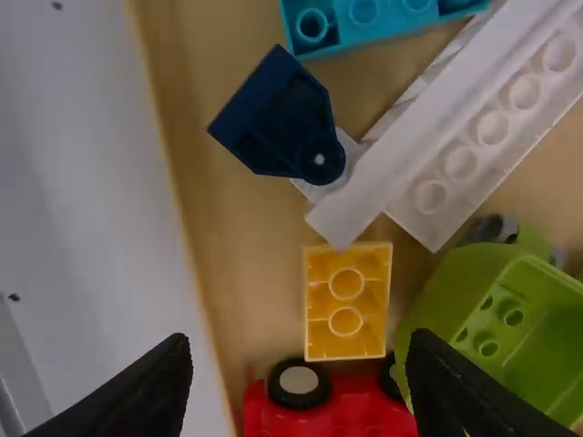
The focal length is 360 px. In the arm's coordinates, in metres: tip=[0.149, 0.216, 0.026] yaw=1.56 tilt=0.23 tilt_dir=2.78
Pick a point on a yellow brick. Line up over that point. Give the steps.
Yellow brick: at (346, 301)
Where the gripper would land: (289, 267)
Error right in the image ≈ 0.021 m
Error up in the image ≈ -0.008 m
Image right, in the arm's axes = (cos(yaw), sin(yaw)) = (cos(1.56), sin(1.56)) = (0.011, 1.000)
Image up, in the arm's axes = (-sin(yaw), cos(yaw)) = (-1.000, 0.011)
Move = error right · image right + error up · image up = 0.021 · (0.011, 1.000) + (-0.008) · (-1.000, 0.011) = (0.008, 0.021) m
Goal = tip + move = (0.149, 0.216) + (0.008, 0.021) = (0.157, 0.237) m
Length of the move = √(0.008² + 0.021²) = 0.022 m
Lined up to begin with (within 0.02 m)? 0.022 ≥ 0.02, so no
